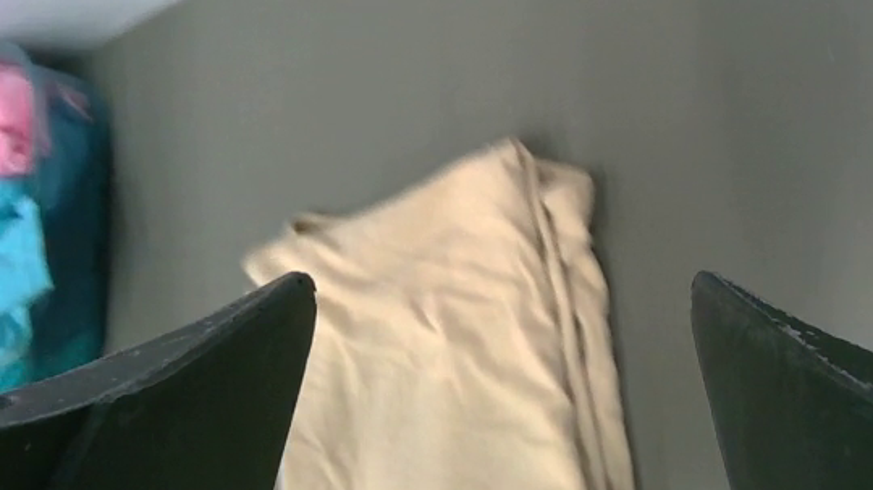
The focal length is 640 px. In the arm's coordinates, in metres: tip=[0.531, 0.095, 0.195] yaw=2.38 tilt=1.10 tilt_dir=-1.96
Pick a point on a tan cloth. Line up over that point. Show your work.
Tan cloth: pixel (458, 437)
Going straight down, the gripper lands at: (719, 277)
Error right in the picture ≈ -0.126 m
Error up in the picture ≈ -0.083 m
Picture right, in the arm's axes = (cos(yaw), sin(yaw)) = (cos(2.38), sin(2.38)) = (-0.724, 0.690)
Picture up, in the arm's axes = (-sin(yaw), cos(yaw)) = (-0.690, -0.724)
Move = error right × picture right + error up × picture up = -0.126 × (-0.724, 0.690) + (-0.083) × (-0.690, -0.724) = (0.148, -0.027) m
New position = tip + move = (0.531, 0.095) + (0.148, -0.027) = (0.679, 0.068) m
Length of the move = √(0.148² + (-0.027)²) = 0.150 m
Lined up already (within 0.02 m)? 0.150 ≥ 0.02, so no
